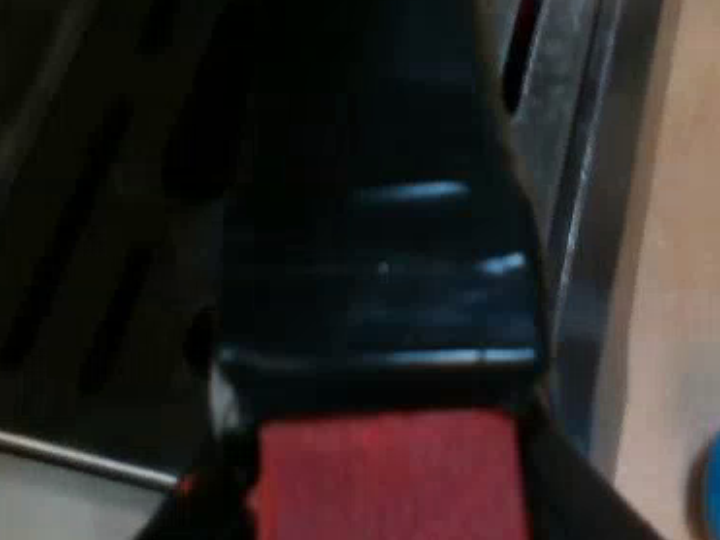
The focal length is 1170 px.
### I'd like the distance from the camera to the holder at (373, 199).
Maybe 9.6 centimeters.

### From the slotted metal tray at (610, 61), how far is point (78, 148)?
Close to 11.4 centimeters.

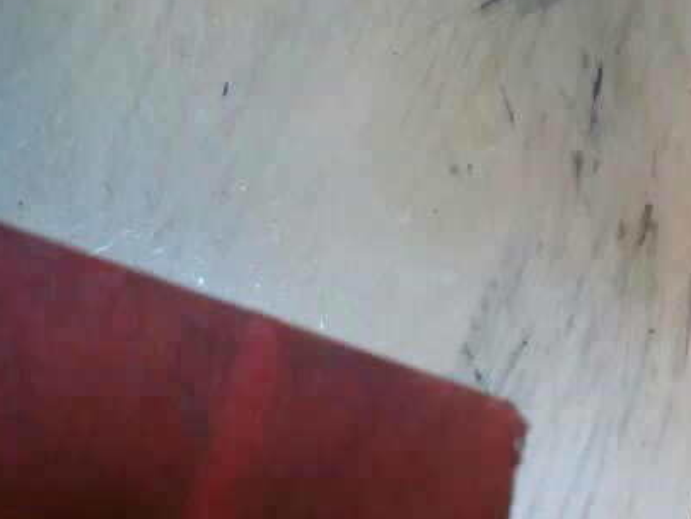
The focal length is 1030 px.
### I'd like the distance from the camera to the pale scuffed wooden table at (396, 144).
Maybe 29.5 centimeters.

### From the pale scuffed wooden table at (396, 144), how far is point (195, 43)?
Close to 6.1 centimeters.

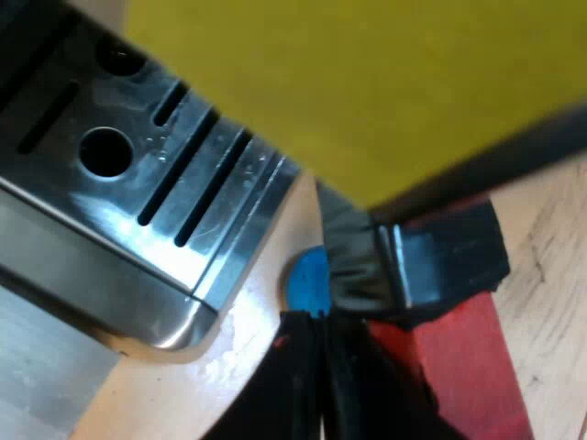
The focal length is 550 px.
### I'd like the distance from the camera to the blue tamper at (307, 275).
Maybe 27.4 centimeters.

### From the drip tray at (138, 183), how far is point (59, 60)?
Close to 5.3 centimeters.

